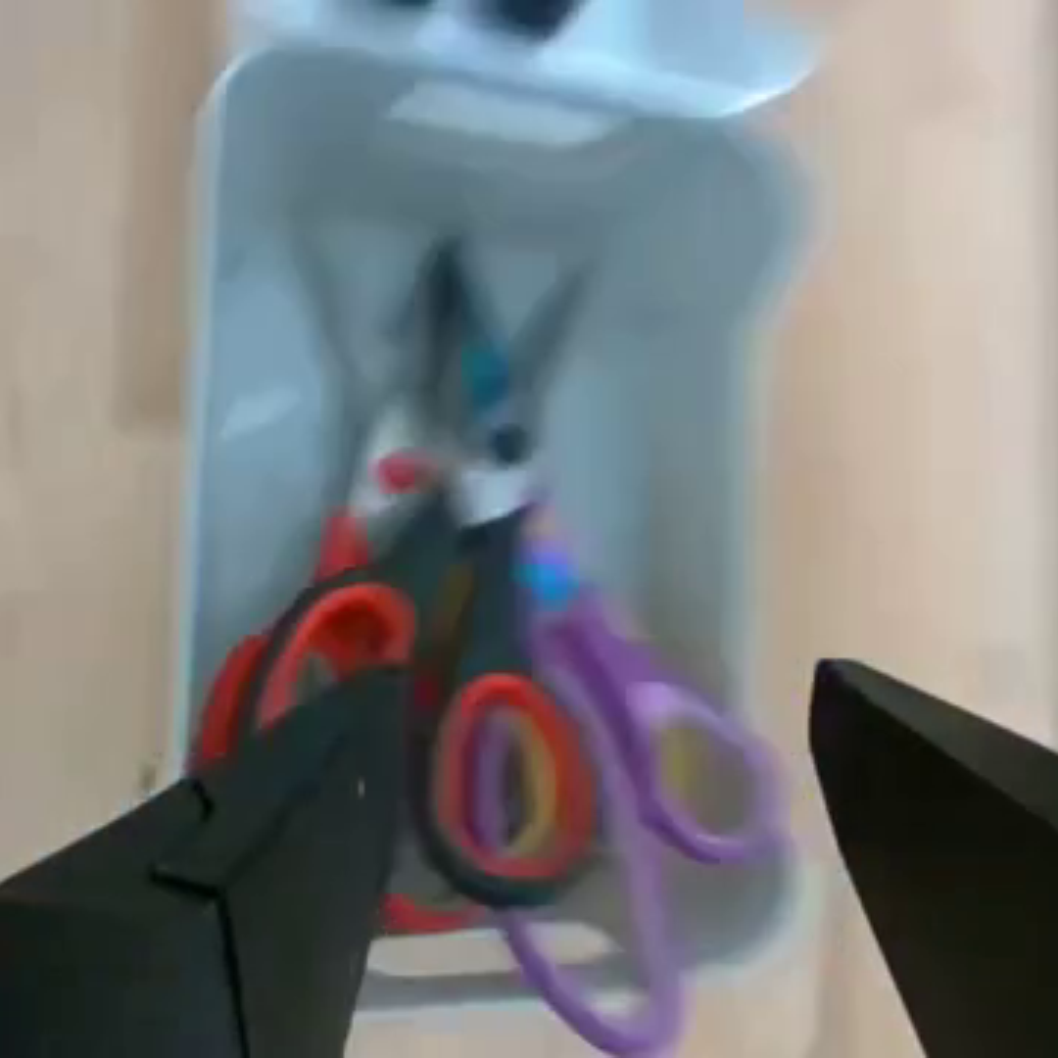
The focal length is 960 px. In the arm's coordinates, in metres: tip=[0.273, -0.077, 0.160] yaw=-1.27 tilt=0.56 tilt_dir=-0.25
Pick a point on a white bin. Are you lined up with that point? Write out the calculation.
White bin: pixel (348, 151)
Spot straight below the gripper: (362, 663)
Gap right in the image: about -0.015 m
Gap up in the image: about 0.120 m
Image right, in the arm's axes = (cos(yaw), sin(yaw)) = (cos(-1.27), sin(-1.27)) = (0.296, -0.955)
Image up, in the arm's axes = (-sin(yaw), cos(yaw)) = (0.955, 0.296)
Move = gap right * image right + gap up * image up = -0.015 * (0.296, -0.955) + 0.120 * (0.955, 0.296) = (0.110, 0.050) m
Goal = tip + move = (0.273, -0.077) + (0.110, 0.050) = (0.383, -0.027) m
Length of the move = sqrt(0.110^2 + 0.050^2) = 0.121 m
Lined up (within 0.02 m)? 0.121 >= 0.02, so no
